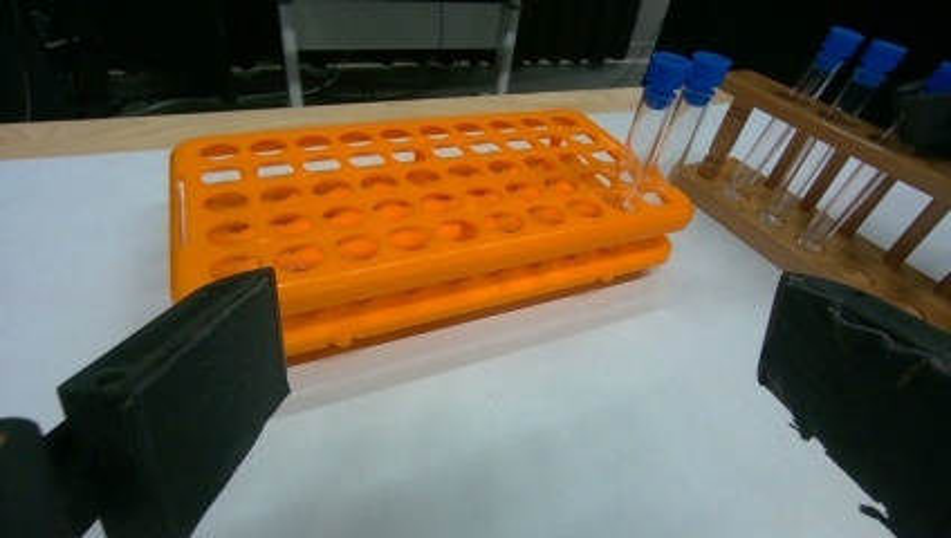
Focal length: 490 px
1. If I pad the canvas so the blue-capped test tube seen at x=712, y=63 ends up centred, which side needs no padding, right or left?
left
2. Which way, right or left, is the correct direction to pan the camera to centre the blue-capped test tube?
right
